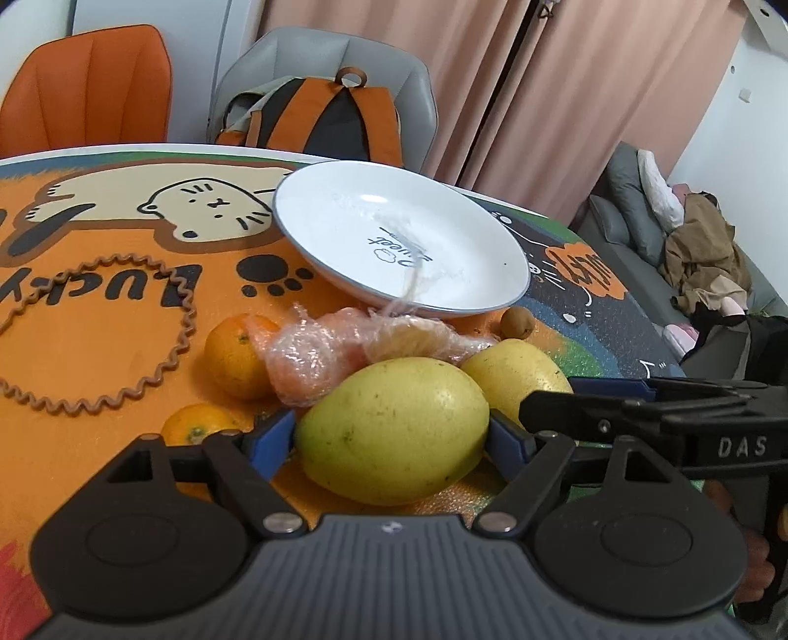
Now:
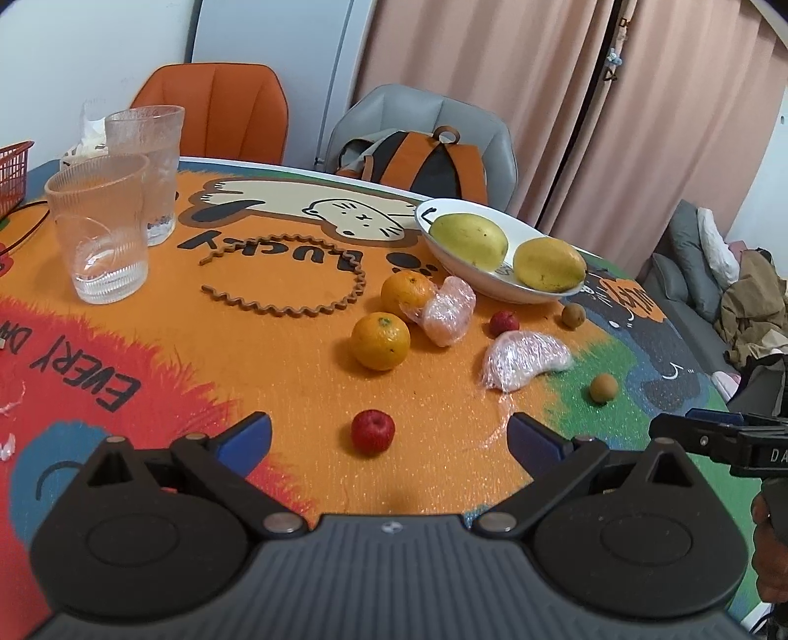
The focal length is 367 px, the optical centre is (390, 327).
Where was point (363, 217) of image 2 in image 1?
[218, 203]
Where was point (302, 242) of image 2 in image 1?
[121, 266]
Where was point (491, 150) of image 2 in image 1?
[406, 91]
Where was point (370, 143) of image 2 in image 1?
[259, 96]
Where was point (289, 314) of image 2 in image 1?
[82, 412]
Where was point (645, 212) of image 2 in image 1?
[582, 154]
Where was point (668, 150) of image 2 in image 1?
[607, 91]
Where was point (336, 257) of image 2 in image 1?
[163, 283]
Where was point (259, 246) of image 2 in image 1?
[67, 285]
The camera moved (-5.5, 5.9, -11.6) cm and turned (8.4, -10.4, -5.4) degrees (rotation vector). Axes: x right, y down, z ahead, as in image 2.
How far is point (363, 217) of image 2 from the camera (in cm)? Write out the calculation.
Match in image 1: (218, 203)
Lens distortion: too large to triangulate
Depth ≈ 43.5 cm
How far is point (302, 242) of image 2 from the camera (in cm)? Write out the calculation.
Match in image 1: (121, 266)
Lens distortion: too large to triangulate
Depth ≈ 35.5 cm
